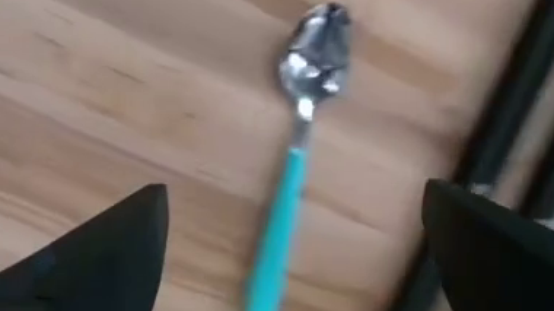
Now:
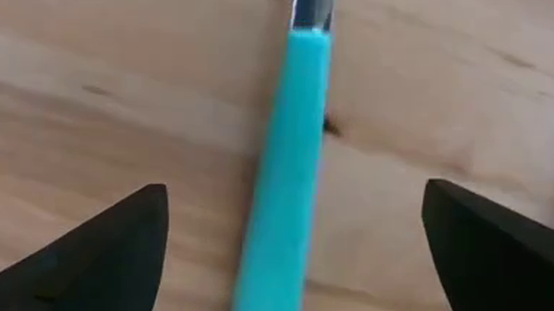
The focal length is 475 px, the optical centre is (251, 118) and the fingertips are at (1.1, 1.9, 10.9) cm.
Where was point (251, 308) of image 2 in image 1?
[260, 280]
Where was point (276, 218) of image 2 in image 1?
[276, 233]
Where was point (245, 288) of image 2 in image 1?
[257, 269]
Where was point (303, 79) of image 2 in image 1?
[293, 172]
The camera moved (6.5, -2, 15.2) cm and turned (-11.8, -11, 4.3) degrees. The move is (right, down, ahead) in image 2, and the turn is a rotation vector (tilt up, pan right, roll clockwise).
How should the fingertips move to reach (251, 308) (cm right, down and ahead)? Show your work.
Same point in image 1: (260, 280)
Lens distortion: small
Corrected for the turn = (260, 280) rotated by (11.8, 11, -4.3) degrees = (359, 174)
Shift in y = 174 − 308 = -134 px
Pixels from centre = 174 − 118 = 56 px
Depth = (focal length × move down − pixels from centre × move ahead) / shift = (475 × (-2) − 56 × 15.2) / (-134) = (-950 − 851.2) / (-134) = -1801.2 / (-134) = 13.4 cm
Right of the camera = (x − centre x) × depth / focal length = (251 − 251) × 13.4 / 475 = 0.0 cm
Down from the camera = (y − centre y) × depth / focal length = (308 − 118) × 13.4 / 475 = 5.4 cm
From the fingertips = (right, down, depth) − fingertips = (0.0, 5.4, 13.4) − (1.1, 1.9, 10.9) = (-1.1, 3.5, 2.5) cm
Would closing now pinch that exact spot? no
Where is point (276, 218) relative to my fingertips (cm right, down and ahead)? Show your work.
Same point in image 1: (276, 233)
Lens distortion: small
Corrected for the turn = (276, 233) rotated by (11.8, 11, -4.3) degrees = (373, 129)
Shift in x = 373 − 276 = 97 px
Pixels from centre = 373 − 251 = 122 px
Depth = (focal length × move right − pixels from centre × move ahead) / shift = (475 × 6.5 − 122 × 15.2) / 97 = (3087.5 − 1854.4) / 97 = 1233.1 / 97 = 12.7 cm
Right of the camera = (x − centre x) × depth / focal length = (276 − 251) × 12.7 / 475 = 0.7 cm
Down from the camera = (y − centre y) × depth / focal length = (218 − 118) × 12.7 / 475 = 2.7 cm
From the fingertips = (right, down, depth) − fingertips = (0.7, 2.7, 12.7) − (1.1, 1.9, 10.9) = (-0.4, 0.8, 1.8) cm
Would closing now pinch that exact spot? maybe
